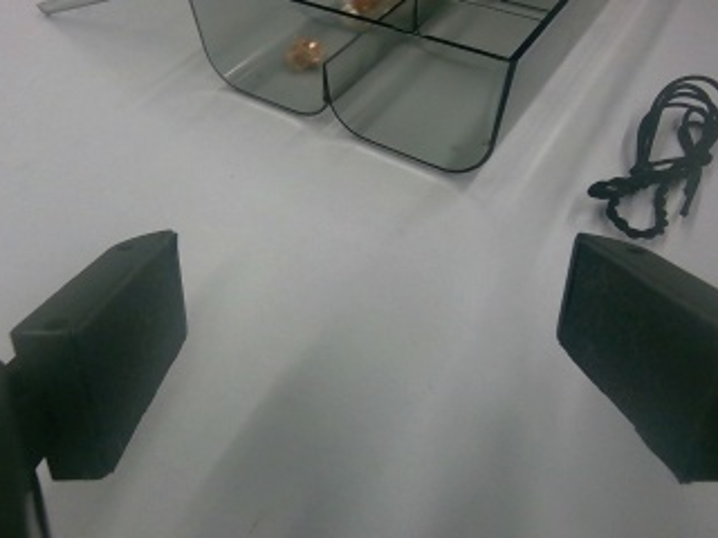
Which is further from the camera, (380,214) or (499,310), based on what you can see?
(380,214)

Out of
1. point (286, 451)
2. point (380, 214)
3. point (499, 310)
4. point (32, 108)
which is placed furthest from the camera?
point (32, 108)

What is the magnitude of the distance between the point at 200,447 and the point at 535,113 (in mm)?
159

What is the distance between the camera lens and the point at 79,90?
0.20 metres

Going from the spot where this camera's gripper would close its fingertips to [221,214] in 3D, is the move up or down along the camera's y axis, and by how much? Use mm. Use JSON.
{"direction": "up", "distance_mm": 20}

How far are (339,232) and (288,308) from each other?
31mm

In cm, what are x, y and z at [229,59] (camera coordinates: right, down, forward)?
(-5.0, -8.1, 18.6)

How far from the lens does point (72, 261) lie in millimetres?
145

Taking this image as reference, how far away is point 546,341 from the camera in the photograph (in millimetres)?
126

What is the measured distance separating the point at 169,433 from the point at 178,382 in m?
0.01

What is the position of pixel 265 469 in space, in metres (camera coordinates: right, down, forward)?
(-0.021, 0.045, 0.108)

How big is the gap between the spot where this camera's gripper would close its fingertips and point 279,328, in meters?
0.04

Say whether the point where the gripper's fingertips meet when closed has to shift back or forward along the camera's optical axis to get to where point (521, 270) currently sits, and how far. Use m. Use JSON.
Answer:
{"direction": "forward", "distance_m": 0.028}

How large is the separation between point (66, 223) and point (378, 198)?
10.3 cm

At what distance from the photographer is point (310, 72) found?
6.80 inches

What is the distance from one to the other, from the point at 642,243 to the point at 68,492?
0.16m

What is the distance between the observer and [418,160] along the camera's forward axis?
168 millimetres

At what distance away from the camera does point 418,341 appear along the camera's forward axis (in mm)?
126

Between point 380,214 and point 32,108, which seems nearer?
point 380,214

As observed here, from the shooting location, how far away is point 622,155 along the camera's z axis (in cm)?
16.8

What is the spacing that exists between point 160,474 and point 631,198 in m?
0.15

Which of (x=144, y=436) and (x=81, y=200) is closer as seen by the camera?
(x=144, y=436)

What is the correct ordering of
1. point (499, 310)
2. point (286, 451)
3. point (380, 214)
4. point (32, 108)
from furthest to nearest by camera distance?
point (32, 108) → point (380, 214) → point (499, 310) → point (286, 451)

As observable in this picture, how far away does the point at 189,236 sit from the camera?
151 millimetres

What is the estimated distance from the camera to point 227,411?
116 millimetres

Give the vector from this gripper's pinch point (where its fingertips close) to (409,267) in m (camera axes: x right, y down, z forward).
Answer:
(0.009, -0.002, 0.029)

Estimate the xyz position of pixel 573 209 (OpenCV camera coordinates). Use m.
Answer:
(0.066, -0.018, 0.153)
